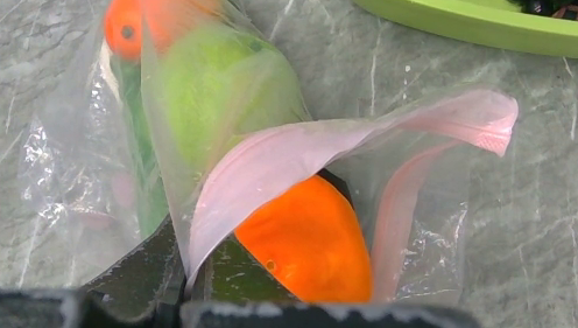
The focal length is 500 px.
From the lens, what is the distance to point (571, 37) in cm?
28.9

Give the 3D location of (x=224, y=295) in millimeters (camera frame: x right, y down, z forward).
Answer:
(-10, 20, 77)

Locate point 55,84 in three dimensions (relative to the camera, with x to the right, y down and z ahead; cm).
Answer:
(-18.7, -6.3, 38.1)

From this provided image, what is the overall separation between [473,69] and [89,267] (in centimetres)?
30.5

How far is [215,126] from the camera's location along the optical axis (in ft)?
0.70

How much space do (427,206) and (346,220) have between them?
0.15 metres

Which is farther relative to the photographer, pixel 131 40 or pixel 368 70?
pixel 368 70

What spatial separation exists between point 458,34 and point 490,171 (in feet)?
0.30

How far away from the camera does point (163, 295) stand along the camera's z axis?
7.6 centimetres

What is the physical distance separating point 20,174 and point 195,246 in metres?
0.33

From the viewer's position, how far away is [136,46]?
0.798ft

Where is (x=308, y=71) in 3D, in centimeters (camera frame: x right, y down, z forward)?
(1.3, -6.7, 37.1)

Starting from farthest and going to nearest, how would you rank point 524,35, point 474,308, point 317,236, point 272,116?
point 474,308
point 524,35
point 272,116
point 317,236

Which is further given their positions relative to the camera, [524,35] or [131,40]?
[524,35]

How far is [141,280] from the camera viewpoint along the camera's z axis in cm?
8.2

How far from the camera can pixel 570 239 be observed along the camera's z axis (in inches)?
13.34

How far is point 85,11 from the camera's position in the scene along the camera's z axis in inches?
15.44

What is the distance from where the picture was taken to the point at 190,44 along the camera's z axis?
0.23 metres

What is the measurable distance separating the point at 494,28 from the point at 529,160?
0.10 metres

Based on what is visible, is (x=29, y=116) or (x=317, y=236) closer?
(x=317, y=236)

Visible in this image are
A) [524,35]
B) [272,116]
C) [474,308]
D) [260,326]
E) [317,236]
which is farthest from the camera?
[474,308]

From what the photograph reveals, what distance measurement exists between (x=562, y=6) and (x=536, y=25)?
78mm

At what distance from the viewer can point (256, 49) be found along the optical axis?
24.7cm
